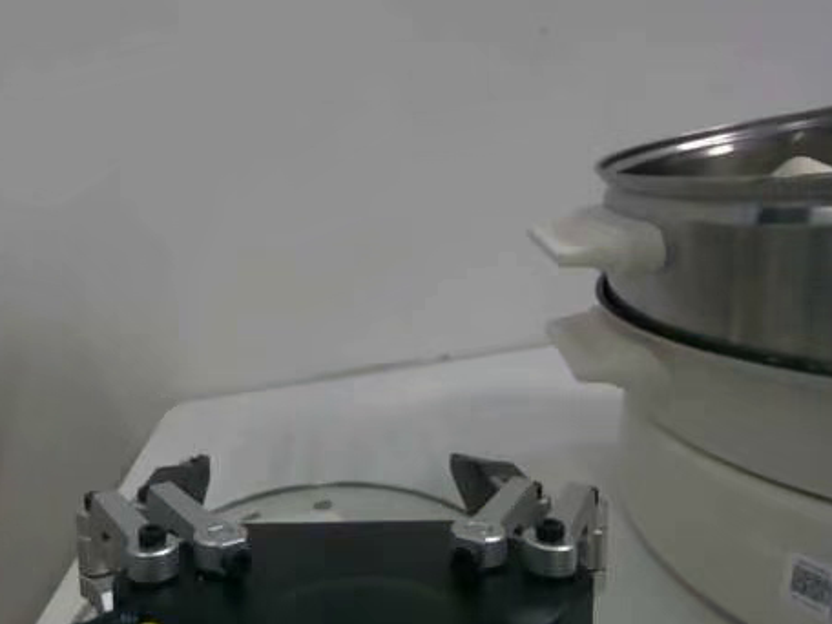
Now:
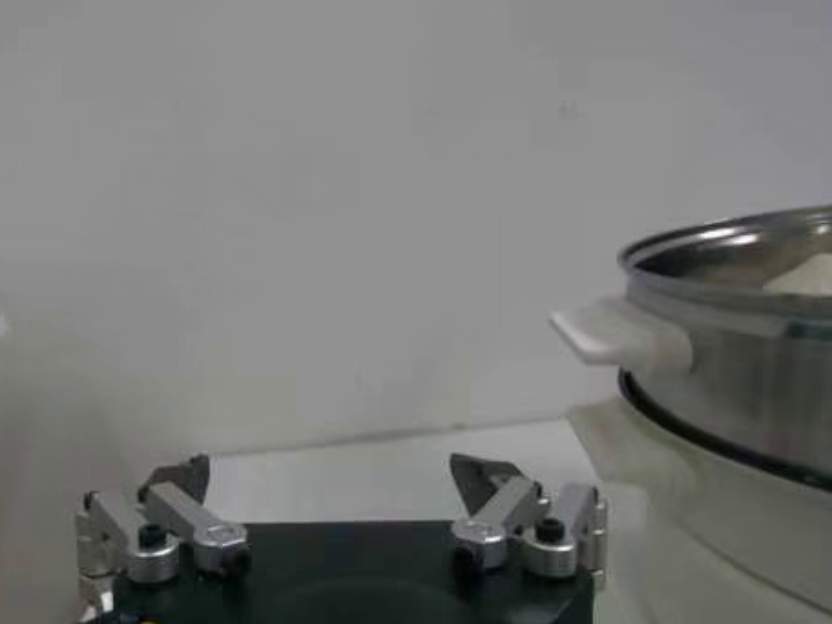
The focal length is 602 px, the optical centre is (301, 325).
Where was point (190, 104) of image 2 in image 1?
[162, 38]
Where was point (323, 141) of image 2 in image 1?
[300, 72]
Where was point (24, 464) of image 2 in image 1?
[16, 413]
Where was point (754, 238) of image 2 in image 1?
[730, 147]
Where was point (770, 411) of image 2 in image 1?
[738, 299]
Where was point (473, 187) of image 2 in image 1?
[453, 114]
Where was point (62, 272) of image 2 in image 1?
[42, 218]
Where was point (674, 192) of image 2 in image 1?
[654, 113]
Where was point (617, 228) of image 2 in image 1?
[598, 153]
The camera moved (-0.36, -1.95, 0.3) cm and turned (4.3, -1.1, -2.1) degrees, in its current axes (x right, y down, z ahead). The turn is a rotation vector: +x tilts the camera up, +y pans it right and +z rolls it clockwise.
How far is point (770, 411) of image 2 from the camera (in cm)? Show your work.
Same point in image 1: (738, 299)
Lens distortion: small
Corrected for the turn = (738, 299) rotated by (-4.3, 1.1, 2.1) degrees = (756, 361)
Disparity in y = 361 - 411 = -50 px
Pixels from centre = 361 - 325 = 36 px
Depth = (focal length * move down - pixels from centre * move ahead) / disparity = (602 * (-1.95) - 36 * 0.3) / (-50) = (-1173.9 - 10.8) / (-50) = -1184.7 / (-50) = 23.7 cm
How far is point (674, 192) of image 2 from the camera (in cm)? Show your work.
Same point in image 1: (654, 113)
Lens distortion: small
Corrected for the turn = (654, 113) rotated by (-4.3, 1.1, 2.1) degrees = (668, 173)
Disparity in y = 173 - 192 = -19 px
Pixels from centre = 173 - 325 = -152 px
Depth = (focal length * move down - pixels from centre * move ahead) / disparity = (602 * (-1.95) - (-152) * 0.3) / (-19) = (-1173.9 - (-45.6)) / (-19) = -1128.3 / (-19) = 59.4 cm
